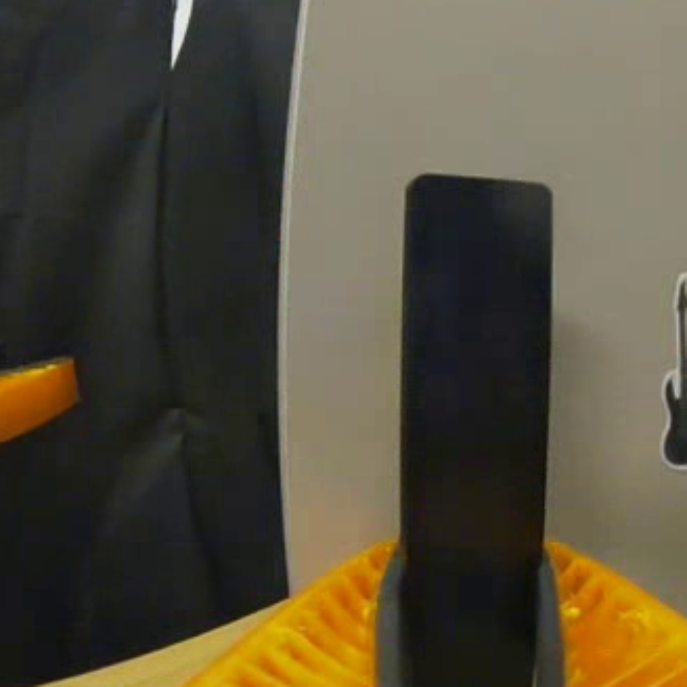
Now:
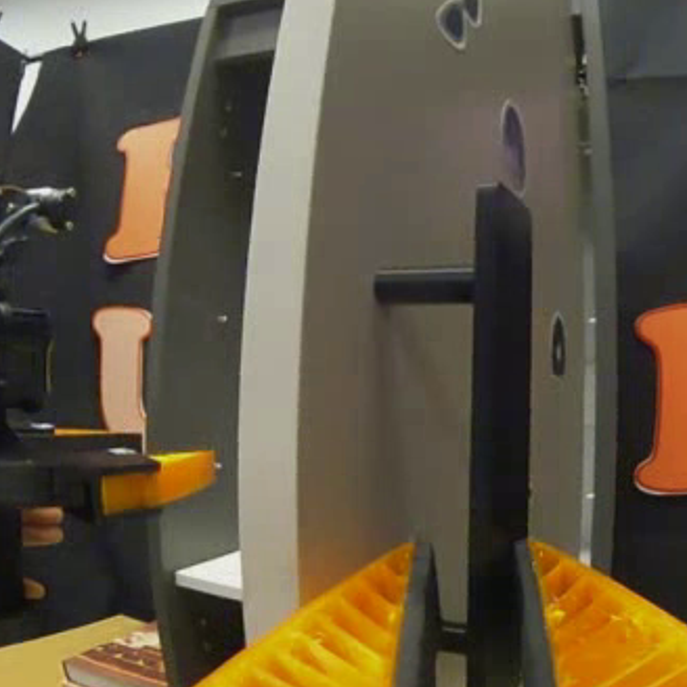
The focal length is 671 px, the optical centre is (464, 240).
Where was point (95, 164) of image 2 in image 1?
[268, 92]
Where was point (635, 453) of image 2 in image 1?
out of view
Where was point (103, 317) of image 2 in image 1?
hidden
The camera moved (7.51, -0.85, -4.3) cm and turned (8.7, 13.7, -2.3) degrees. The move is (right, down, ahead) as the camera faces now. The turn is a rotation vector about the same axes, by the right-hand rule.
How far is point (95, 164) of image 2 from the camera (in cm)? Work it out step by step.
Match in image 1: (268, 92)
Lens distortion: too large to triangulate
Depth by eye ~ 88.1 cm
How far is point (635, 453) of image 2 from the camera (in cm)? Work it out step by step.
Match in image 1: out of view, so can't triangulate
Depth by eye ~ 70.2 cm
